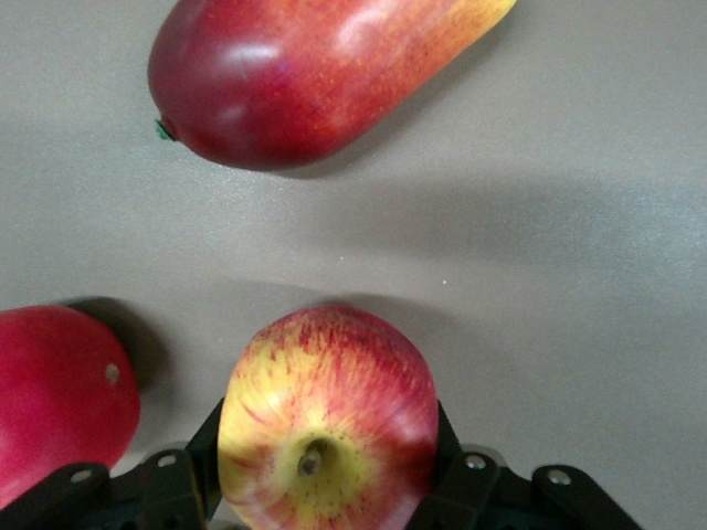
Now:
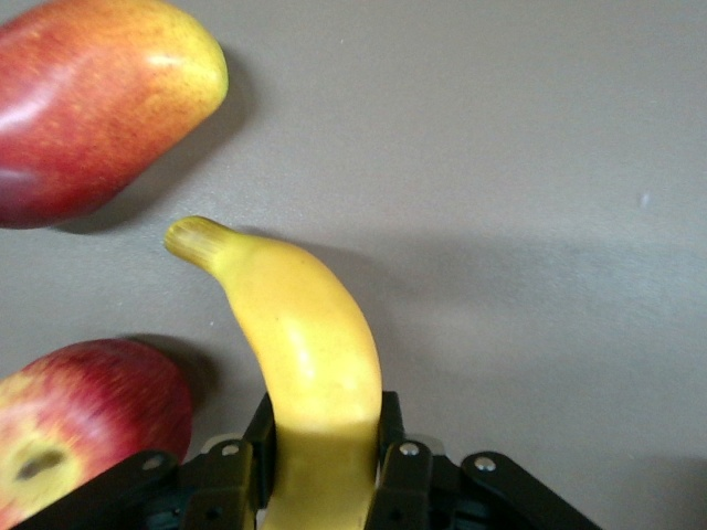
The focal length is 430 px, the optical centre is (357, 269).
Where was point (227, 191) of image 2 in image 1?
[469, 129]
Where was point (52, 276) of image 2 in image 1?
[267, 226]
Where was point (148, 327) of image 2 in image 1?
[372, 284]
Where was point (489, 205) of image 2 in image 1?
out of view
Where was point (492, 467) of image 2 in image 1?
on the gripper
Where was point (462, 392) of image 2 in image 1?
out of view
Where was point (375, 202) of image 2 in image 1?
[645, 143]
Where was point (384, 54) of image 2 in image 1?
out of view
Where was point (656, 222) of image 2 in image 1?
out of view
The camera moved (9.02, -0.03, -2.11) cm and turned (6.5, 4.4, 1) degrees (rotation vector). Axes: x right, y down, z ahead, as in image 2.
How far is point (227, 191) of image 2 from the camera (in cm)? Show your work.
Same point in image 1: (469, 129)
Lens distortion: small
Without the rotation = (469, 129) rotated by (-6.5, -4.4, -1) degrees = (430, 182)
Disparity in x = 430 - 227 = 203 px
Pixels from centre = 430 - 357 = 73 px
Depth = (focal length · move right - pixels from centre · move ahead) / disparity = (430 · 9.02 - 73 · (-2.11)) / 203 = (3878.6 - (-154.03)) / 203 = 4032.63 / 203 = 19.9 cm
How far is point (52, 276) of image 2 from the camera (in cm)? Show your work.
Same point in image 1: (267, 226)
Lens distortion: small
Without the rotation = (267, 226) rotated by (-6.5, -4.4, -1) degrees = (232, 276)
Disparity in x = 232 - 52 = 180 px
Pixels from centre = 232 - 357 = -125 px
Depth = (focal length · move right - pixels from centre · move ahead) / disparity = (430 · 9.02 - (-125) · (-2.11)) / 180 = (3878.6 - 263.75) / 180 = 3614.85 / 180 = 20.1 cm
